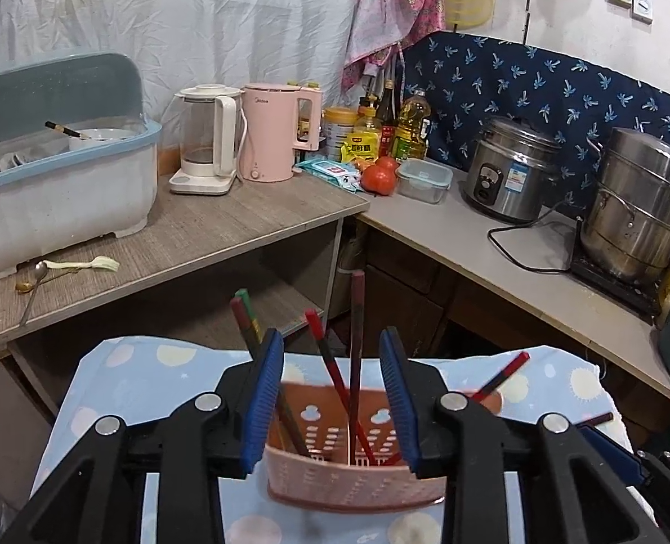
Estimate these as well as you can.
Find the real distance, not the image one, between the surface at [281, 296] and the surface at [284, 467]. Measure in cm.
79.6 cm

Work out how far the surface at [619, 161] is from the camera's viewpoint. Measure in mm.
538 mm

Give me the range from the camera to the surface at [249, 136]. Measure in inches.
29.2 in

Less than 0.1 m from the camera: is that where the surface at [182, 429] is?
yes

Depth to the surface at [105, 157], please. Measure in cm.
40.8 cm

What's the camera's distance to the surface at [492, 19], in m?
0.923 m

